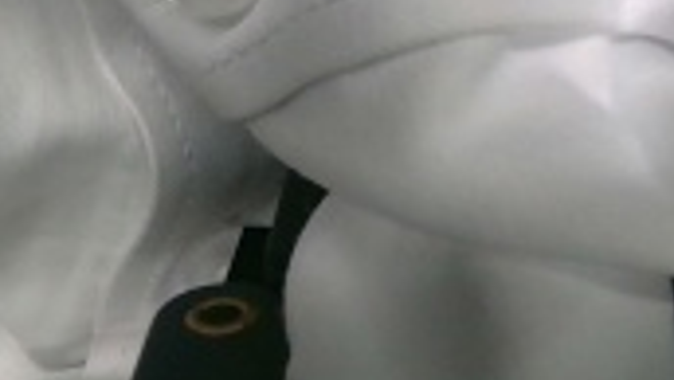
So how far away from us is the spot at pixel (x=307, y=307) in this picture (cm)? approx. 7.2 centimetres
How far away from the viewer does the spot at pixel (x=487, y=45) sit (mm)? approx. 69 millimetres
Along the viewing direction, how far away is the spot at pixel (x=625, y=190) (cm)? approx. 6.8 centimetres
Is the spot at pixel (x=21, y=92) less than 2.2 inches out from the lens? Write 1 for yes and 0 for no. 0
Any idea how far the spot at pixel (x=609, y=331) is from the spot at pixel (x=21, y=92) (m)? approx. 0.066 metres
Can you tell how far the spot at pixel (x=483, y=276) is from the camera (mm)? approx. 68 millimetres
